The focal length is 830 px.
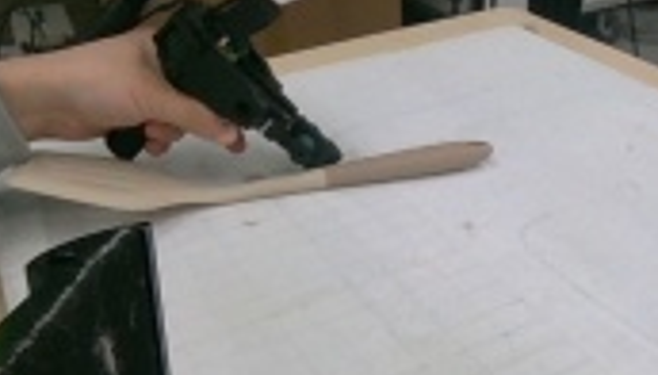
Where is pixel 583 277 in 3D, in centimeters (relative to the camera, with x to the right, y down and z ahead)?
(14.1, 5.0, 44.6)

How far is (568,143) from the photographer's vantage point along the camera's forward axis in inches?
23.28

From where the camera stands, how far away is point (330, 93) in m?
0.71

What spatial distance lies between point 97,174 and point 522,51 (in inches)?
15.73

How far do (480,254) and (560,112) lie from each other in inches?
8.25

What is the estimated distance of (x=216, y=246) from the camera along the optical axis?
50.9cm

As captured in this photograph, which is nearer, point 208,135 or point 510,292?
point 510,292

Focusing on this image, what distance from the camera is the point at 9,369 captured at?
0.220ft

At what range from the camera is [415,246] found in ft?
1.60

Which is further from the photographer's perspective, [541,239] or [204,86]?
[204,86]

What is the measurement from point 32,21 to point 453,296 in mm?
2548

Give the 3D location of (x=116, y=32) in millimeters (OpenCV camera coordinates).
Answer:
(-138, -101, 572)

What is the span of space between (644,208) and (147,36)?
1.098 feet

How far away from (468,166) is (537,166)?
0.05 meters

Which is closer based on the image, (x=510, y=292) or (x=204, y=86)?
(x=510, y=292)

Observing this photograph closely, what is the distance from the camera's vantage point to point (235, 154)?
0.62 meters

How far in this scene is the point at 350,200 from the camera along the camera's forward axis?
545mm

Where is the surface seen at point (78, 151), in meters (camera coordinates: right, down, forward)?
(-0.178, -0.025, 0.623)

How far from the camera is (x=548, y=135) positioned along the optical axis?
60.3cm

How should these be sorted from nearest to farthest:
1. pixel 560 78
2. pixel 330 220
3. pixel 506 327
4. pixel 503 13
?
pixel 506 327
pixel 330 220
pixel 560 78
pixel 503 13

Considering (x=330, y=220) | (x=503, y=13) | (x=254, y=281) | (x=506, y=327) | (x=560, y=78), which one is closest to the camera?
(x=506, y=327)

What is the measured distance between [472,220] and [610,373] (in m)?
0.16

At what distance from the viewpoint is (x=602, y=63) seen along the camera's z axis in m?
0.74
